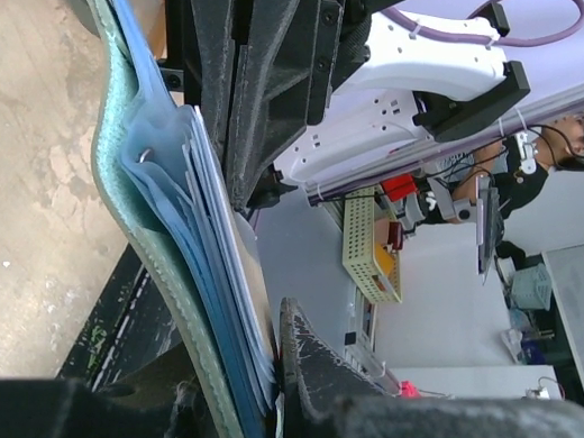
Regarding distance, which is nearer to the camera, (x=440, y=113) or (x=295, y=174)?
(x=440, y=113)

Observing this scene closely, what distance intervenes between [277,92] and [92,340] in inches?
15.38

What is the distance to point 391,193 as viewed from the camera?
4.112ft

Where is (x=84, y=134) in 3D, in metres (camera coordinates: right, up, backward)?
(-0.248, 0.101, -0.519)

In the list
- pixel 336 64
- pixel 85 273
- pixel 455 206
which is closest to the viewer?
pixel 336 64

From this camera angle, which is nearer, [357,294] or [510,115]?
[510,115]

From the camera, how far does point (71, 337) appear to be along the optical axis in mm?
430

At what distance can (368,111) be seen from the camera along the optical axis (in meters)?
0.52

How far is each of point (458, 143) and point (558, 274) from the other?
110.90 inches

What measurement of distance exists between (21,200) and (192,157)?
42.8cm

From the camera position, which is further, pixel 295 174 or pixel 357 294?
pixel 357 294

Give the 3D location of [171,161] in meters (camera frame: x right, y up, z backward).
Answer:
(-0.023, 0.011, -0.083)

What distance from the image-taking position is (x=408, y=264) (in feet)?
11.58

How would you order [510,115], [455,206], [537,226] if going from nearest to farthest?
[510,115] < [455,206] < [537,226]

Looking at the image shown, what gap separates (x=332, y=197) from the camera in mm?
1023

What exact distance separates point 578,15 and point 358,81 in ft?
1.88

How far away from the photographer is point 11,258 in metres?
0.40

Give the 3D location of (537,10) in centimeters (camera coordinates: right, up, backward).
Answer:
(38.7, 32.8, -69.9)

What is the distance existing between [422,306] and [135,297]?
298.9 centimetres

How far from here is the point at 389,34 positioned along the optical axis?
340mm

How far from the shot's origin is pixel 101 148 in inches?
3.19

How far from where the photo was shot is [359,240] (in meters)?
1.06

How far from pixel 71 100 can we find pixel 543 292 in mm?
3214
